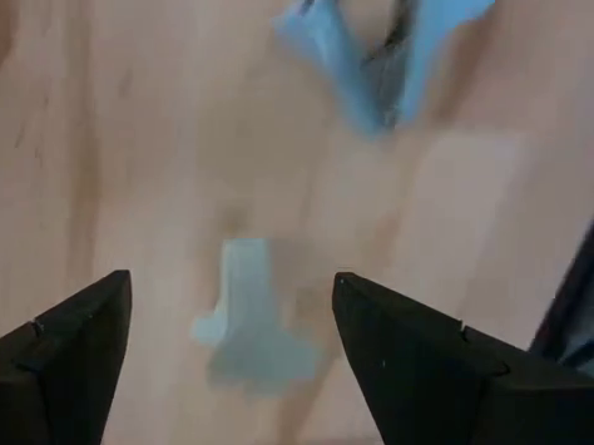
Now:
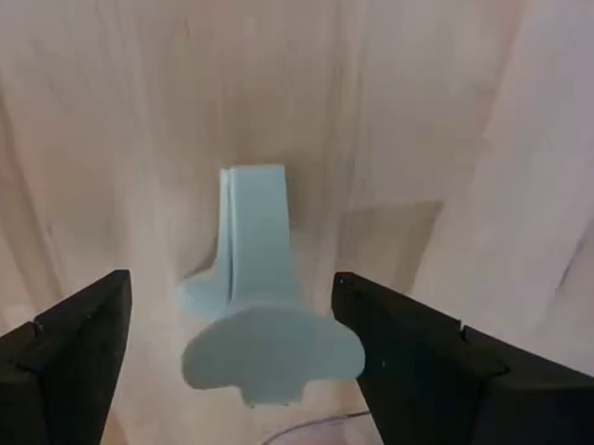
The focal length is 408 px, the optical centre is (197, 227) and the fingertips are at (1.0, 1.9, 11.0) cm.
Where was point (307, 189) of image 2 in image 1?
[282, 262]
